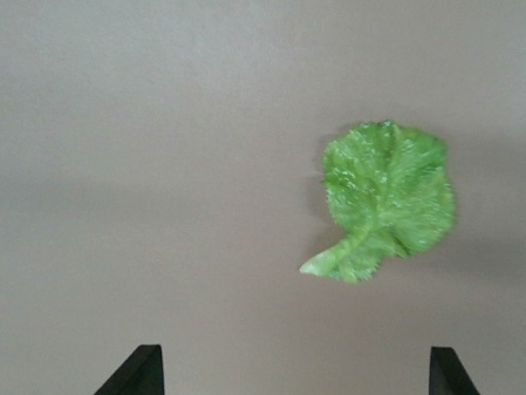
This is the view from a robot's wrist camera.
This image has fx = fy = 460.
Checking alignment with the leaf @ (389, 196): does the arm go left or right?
right
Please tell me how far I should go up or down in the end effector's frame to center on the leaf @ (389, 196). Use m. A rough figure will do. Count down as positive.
-0.05
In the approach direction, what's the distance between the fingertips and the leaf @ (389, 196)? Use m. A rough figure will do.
0.24
